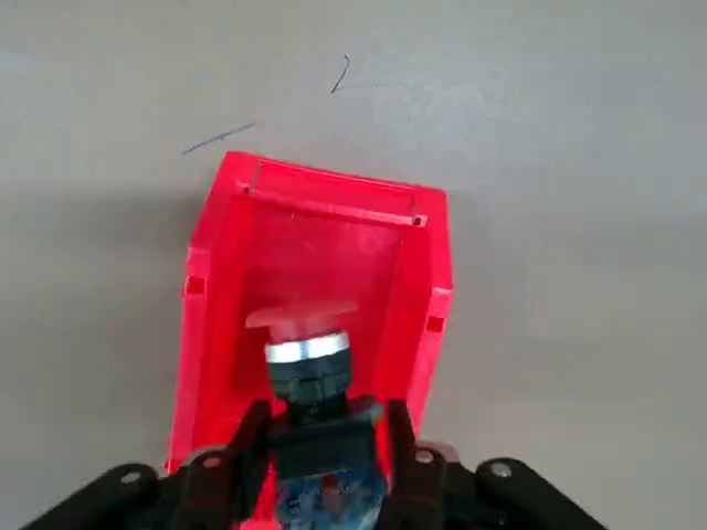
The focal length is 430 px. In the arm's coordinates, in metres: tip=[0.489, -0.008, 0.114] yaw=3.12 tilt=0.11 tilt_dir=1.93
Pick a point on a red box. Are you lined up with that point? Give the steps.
Red box: pixel (204, 320)
Where the gripper would land: (331, 416)
Offset right in the image ≈ -0.056 m
Offset up in the image ≈ 0.025 m
Image right, in the arm's axes = (cos(yaw), sin(yaw)) = (cos(3.12), sin(3.12)) = (-1.000, 0.022)
Image up, in the arm's axes = (-sin(yaw), cos(yaw)) = (-0.022, -1.000)
Move = offset right · image right + offset up · image up = -0.056 · (-1.000, 0.022) + 0.025 · (-0.022, -1.000) = (0.055, -0.026) m
Goal = tip + move = (0.489, -0.008) + (0.055, -0.026) = (0.544, -0.034) m
Length of the move = √(0.055² + (-0.026)²) = 0.061 m
Lined up (within 0.02 m)? 0.061 ≥ 0.02, so no
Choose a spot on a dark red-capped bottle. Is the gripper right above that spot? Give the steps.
Dark red-capped bottle: pixel (309, 352)
Where the gripper would land: (331, 416)
Offset right in the image ≈ -0.007 m
Offset up in the image ≈ 0.031 m
Image right, in the arm's axes = (cos(yaw), sin(yaw)) = (cos(3.12), sin(3.12)) = (-1.000, 0.022)
Image up, in the arm's axes = (-sin(yaw), cos(yaw)) = (-0.022, -1.000)
Move = offset right · image right + offset up · image up = -0.007 · (-1.000, 0.022) + 0.031 · (-0.022, -1.000) = (0.006, -0.031) m
Goal = tip + move = (0.489, -0.008) + (0.006, -0.031) = (0.495, -0.039) m
Length of the move = √(0.006² + (-0.031)²) = 0.032 m
Lined up (within 0.02 m)? 0.032 ≥ 0.02, so no
